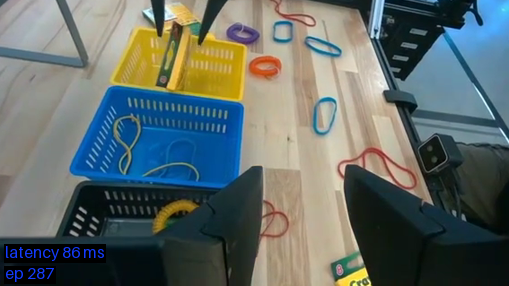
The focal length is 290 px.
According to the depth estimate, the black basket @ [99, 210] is 278 mm from the camera.
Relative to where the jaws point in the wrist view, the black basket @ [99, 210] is 115 mm down.
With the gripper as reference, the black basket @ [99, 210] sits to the left.
